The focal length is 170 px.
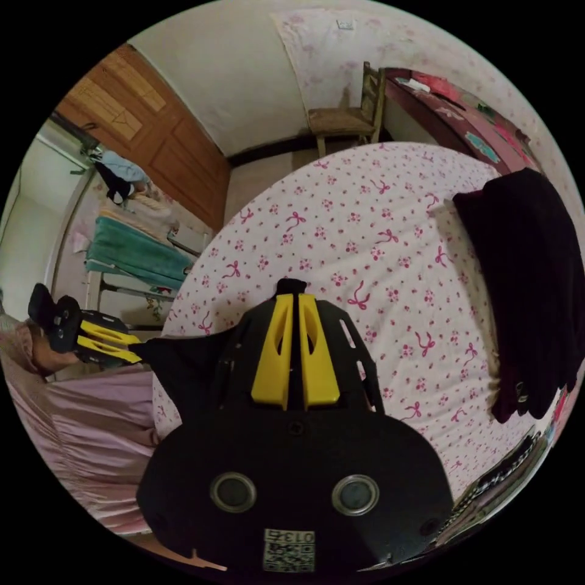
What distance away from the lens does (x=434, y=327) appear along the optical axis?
0.583 ft

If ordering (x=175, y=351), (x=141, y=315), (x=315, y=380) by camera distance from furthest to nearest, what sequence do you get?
(x=141, y=315), (x=175, y=351), (x=315, y=380)

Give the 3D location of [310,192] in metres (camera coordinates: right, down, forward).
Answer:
(0.029, -0.166, 0.244)

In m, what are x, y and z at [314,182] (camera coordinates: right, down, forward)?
(0.036, -0.189, 0.246)

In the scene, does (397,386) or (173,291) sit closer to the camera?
(397,386)

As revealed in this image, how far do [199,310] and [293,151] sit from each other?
1.720 m

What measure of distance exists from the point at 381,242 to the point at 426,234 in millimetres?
78

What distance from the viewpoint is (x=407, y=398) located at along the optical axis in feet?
0.562

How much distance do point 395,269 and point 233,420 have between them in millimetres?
234

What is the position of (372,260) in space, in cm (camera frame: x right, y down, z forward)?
(10.6, -4.7, 20.9)

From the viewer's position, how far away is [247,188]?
1338 millimetres

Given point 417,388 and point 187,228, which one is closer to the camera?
point 417,388

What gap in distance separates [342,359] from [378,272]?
171mm

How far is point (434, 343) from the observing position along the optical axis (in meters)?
0.174

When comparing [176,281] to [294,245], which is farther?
[176,281]

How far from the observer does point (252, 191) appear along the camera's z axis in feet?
4.316

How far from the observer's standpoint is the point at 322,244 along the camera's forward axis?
0.746 ft

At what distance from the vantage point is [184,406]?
0.228 metres

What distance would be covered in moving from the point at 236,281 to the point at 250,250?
5.2 centimetres

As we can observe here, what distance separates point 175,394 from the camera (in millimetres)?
228

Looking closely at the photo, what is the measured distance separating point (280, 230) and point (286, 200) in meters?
0.058

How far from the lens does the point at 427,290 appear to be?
18.7cm

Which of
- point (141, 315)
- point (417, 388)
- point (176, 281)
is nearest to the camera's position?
point (417, 388)
